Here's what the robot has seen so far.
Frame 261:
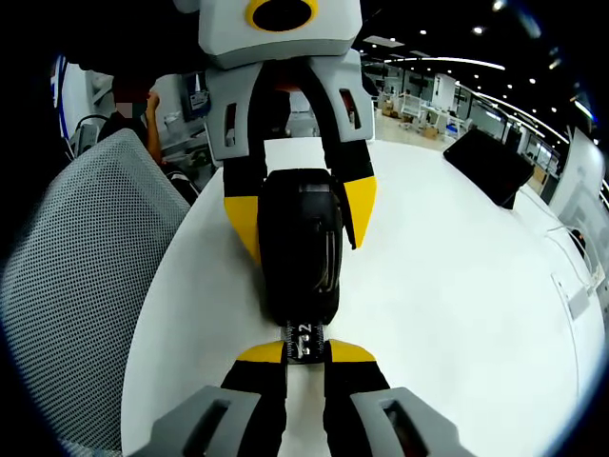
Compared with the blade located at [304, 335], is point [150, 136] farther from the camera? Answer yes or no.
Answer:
yes
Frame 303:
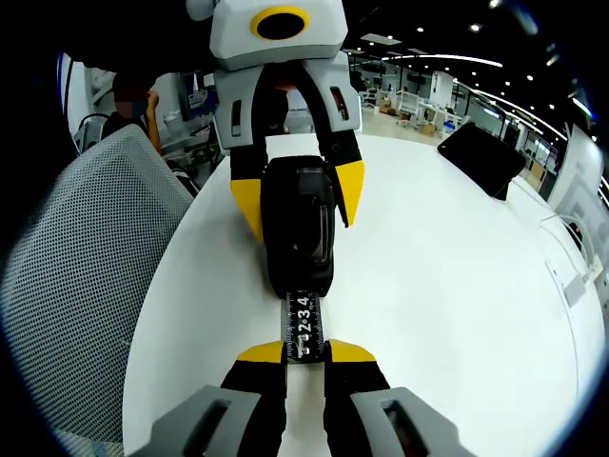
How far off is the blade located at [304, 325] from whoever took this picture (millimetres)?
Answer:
125mm
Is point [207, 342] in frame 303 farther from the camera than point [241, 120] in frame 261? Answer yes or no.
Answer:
yes
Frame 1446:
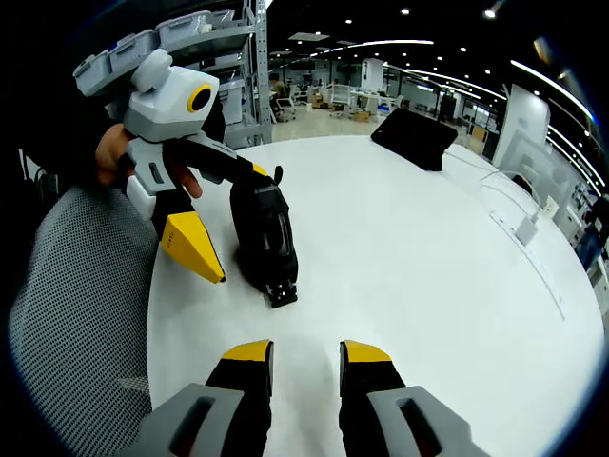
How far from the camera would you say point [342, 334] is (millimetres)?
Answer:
152mm
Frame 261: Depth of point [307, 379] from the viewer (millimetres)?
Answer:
110mm
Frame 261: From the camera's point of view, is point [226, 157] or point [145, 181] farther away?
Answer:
point [145, 181]
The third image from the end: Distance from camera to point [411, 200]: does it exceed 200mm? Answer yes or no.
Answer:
yes
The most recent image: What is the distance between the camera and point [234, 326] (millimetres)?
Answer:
161mm
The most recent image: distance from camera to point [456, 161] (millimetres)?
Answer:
455mm
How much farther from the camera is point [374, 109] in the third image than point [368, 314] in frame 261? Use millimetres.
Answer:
2963mm
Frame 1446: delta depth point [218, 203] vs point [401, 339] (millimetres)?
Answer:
166mm
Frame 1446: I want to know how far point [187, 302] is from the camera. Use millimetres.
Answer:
179mm
